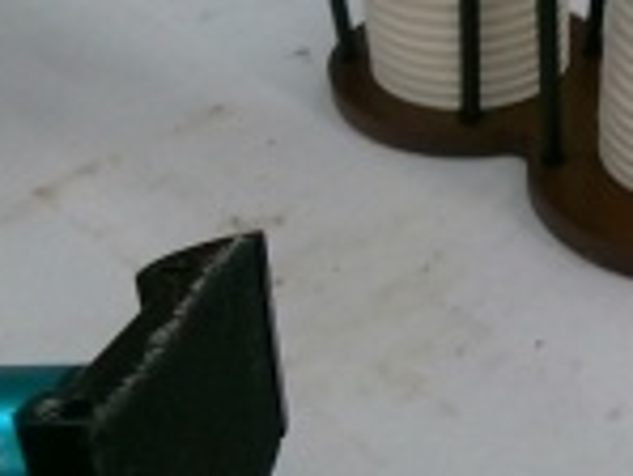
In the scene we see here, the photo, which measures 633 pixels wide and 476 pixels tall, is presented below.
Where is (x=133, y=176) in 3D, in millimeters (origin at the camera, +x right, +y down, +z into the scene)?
(-59, -20, 338)

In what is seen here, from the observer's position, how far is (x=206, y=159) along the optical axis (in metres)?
0.340

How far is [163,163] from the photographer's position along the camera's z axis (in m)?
0.342

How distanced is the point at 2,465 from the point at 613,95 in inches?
8.59

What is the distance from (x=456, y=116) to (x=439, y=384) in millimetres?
115

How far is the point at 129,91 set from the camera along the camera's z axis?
0.387 m

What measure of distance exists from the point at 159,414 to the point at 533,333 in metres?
0.178

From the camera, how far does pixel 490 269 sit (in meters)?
0.270

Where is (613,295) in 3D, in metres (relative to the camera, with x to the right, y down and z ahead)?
(0.084, 0.016, 0.252)

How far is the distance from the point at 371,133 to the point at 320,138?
20 millimetres

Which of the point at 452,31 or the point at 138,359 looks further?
the point at 452,31

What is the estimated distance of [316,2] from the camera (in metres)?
0.434

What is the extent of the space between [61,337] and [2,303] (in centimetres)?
2.6

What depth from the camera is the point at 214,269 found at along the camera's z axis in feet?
0.328

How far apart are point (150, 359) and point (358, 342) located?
17.4 cm

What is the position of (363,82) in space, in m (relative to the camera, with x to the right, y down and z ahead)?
(0.018, -0.056, 0.346)

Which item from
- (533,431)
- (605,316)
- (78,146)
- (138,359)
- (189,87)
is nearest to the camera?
(138,359)

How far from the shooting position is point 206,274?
0.098 meters

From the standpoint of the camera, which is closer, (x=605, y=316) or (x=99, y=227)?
(x=605, y=316)

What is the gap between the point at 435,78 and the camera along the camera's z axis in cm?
31.8

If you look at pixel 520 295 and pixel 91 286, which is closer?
pixel 520 295

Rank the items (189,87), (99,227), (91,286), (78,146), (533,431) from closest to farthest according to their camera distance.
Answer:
(533,431)
(91,286)
(99,227)
(78,146)
(189,87)

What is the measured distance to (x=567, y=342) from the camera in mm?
240
